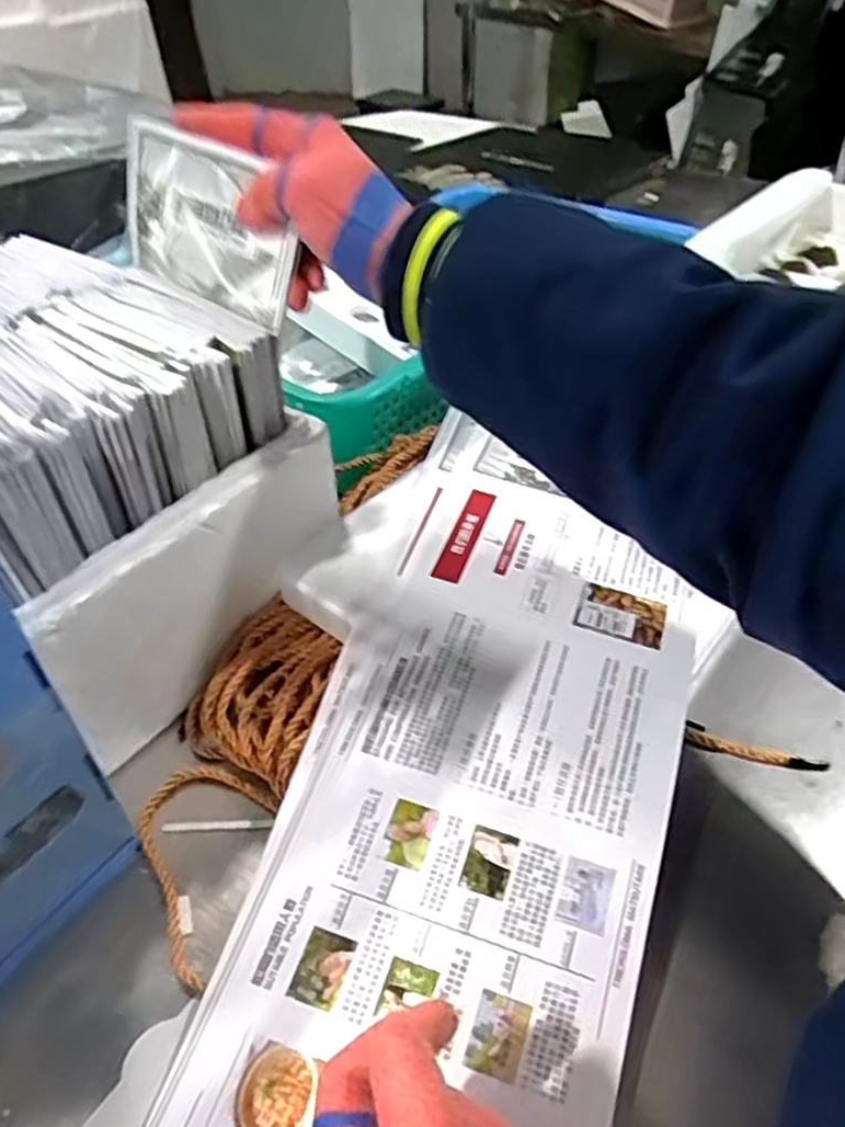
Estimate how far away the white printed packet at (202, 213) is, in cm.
42.4
